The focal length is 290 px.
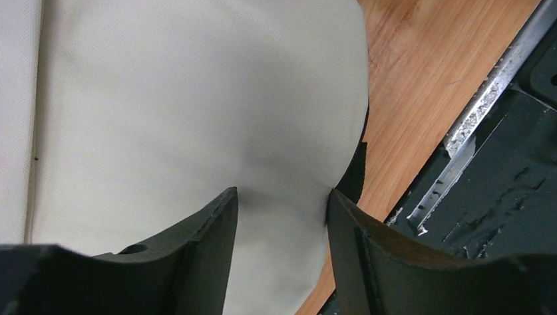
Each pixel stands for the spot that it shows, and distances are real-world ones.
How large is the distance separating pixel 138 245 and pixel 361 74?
0.127 m

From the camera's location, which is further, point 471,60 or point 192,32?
point 471,60

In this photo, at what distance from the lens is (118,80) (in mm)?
144

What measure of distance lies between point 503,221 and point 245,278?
0.169m

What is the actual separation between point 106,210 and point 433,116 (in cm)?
20.0

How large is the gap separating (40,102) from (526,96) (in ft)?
0.872

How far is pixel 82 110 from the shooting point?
149mm

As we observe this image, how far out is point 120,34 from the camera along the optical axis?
137 mm

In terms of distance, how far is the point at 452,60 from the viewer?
0.549 ft

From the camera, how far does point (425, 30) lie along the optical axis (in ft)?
0.544

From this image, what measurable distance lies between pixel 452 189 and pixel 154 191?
183 millimetres

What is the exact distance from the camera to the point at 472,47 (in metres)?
0.164

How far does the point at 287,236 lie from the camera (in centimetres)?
16.5

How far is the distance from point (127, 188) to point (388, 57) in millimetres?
169

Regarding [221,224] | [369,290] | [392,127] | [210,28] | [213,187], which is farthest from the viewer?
[392,127]

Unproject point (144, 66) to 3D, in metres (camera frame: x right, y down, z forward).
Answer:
(-0.066, -0.045, 0.141)

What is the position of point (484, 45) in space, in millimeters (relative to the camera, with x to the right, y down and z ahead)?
(120, -65, 163)

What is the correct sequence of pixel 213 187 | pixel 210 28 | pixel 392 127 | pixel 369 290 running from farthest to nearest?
pixel 392 127 > pixel 213 187 > pixel 210 28 > pixel 369 290

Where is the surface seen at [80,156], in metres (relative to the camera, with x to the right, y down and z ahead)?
(-0.106, 0.000, 0.155)

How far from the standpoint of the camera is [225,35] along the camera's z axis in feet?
0.449

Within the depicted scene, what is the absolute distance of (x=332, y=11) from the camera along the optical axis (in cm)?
13.7

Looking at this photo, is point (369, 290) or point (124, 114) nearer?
point (369, 290)
